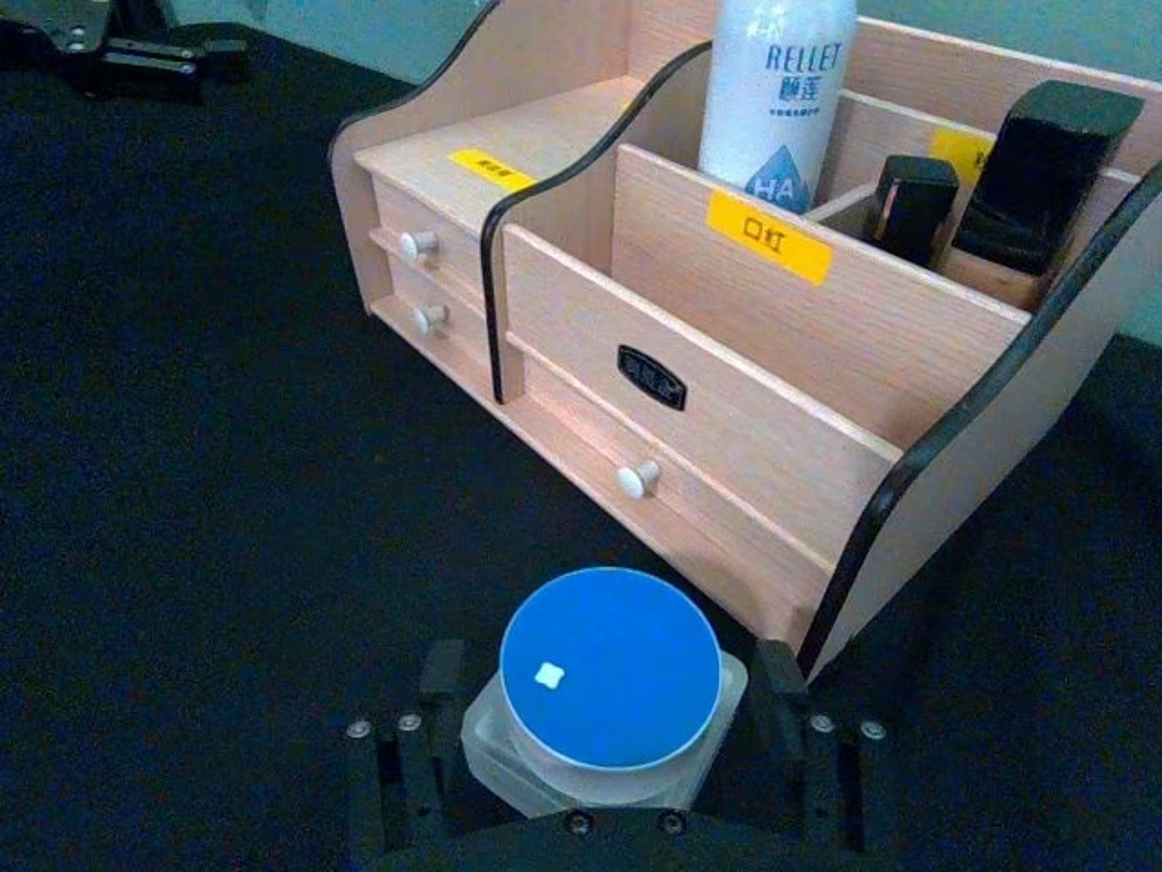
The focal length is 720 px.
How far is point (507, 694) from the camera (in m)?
0.16
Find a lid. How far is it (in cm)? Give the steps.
Pixel: (610, 667)
Endpoints: (502, 668), (719, 668)
Span in pixels = 719 - 502 = 217 px
True span ≈ 5.1 cm
Depth = focal length * true span / span in pixels = 720 * 5.1 / 217 = 16.9 cm
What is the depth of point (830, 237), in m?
0.22
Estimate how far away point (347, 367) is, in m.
0.34
